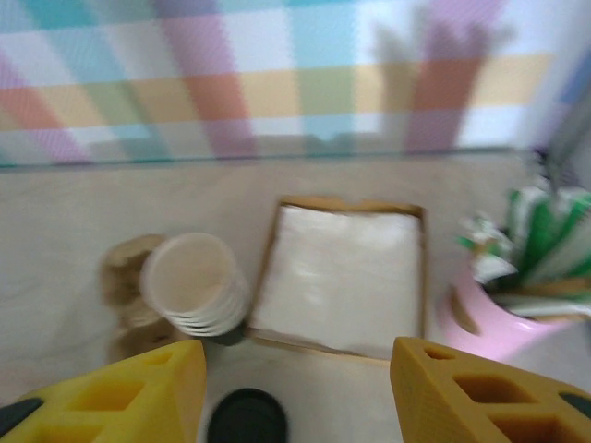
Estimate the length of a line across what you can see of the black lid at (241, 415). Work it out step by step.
Actual size: about 7.6 cm
Edges: (212, 415), (284, 415)
Size in pixels = 284 - 212 = 72 px
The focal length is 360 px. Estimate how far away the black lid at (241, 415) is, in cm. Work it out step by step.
Depth = focal length * actual size / size in pixels = 360 * 7.6 / 72 = 38.0 cm
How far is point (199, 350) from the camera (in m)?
0.092
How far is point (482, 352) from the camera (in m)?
0.415
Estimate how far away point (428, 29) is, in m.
0.467
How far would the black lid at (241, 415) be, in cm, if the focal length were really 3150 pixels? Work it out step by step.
Depth = focal length * actual size / size in pixels = 3150 * 7.6 / 72 = 332.5 cm
